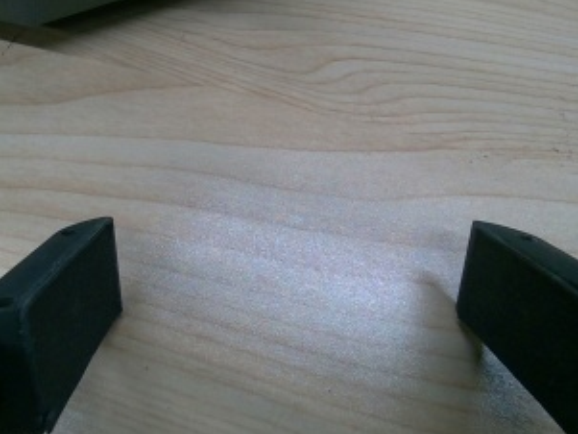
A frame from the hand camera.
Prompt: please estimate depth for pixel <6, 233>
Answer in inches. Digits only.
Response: 2.8

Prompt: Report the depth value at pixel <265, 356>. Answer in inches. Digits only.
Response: 2.6

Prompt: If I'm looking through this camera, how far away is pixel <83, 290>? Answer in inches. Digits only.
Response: 2.0

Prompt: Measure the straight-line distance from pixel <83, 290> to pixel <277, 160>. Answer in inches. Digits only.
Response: 1.8

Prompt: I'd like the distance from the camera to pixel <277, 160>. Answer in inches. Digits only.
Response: 3.3

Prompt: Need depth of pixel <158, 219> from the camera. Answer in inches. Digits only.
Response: 3.0

